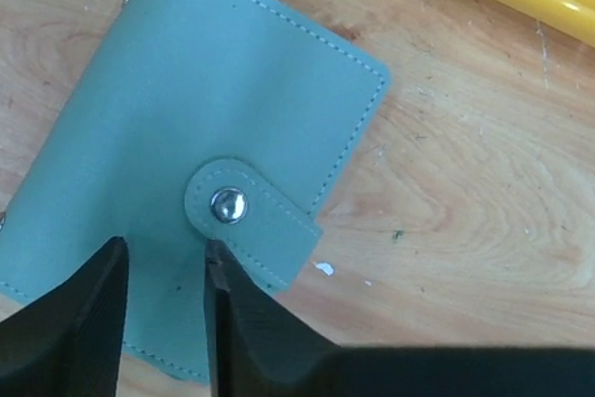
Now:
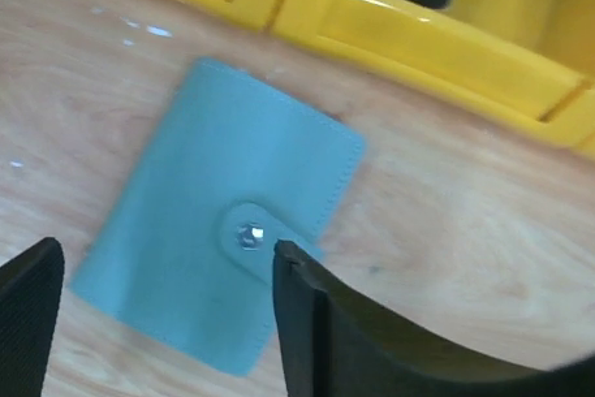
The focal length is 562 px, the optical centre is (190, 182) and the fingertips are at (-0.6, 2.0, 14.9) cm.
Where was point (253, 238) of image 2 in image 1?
[232, 206]
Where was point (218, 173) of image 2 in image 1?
[185, 118]
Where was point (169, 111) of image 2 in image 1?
[119, 28]
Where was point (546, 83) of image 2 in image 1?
out of view
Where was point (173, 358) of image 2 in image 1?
[129, 361]
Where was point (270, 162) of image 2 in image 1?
[256, 101]
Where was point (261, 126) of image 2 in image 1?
[245, 51]
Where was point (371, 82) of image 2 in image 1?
out of view
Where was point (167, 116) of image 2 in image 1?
[115, 36]
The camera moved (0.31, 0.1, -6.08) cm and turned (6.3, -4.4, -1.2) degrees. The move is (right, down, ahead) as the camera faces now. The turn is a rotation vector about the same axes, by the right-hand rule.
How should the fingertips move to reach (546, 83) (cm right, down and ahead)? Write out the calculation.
Match in image 1: out of view, so can't triangulate
Depth ≈ 19.1 cm
Right of the camera = (x - centre x) × depth / focal length = (546 - 190) × 19.1 / 562 = 12.1 cm
Down from the camera = (y - centre y) × depth / focal length = (83 - 182) × 19.1 / 562 = -3.4 cm
From the fingertips = (right, down, depth) - fingertips = (12.1, -3.4, 19.1) - (-0.6, 2.0, 14.9) = (12.7, -5.4, 4.2) cm
Would the fingertips close on that exact spot? no
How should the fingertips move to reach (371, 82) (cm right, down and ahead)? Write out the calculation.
Match in image 1: out of view, so can't triangulate
Depth ≈ 23.1 cm
Right of the camera = (x - centre x) × depth / focal length = (371 - 190) × 23.1 / 562 = 7.4 cm
Down from the camera = (y - centre y) × depth / focal length = (82 - 182) × 23.1 / 562 = -4.1 cm
From the fingertips = (right, down, depth) - fingertips = (7.4, -4.1, 23.1) - (-0.6, 2.0, 14.9) = (8.0, -6.1, 8.2) cm
Would the fingertips close on that exact spot? no
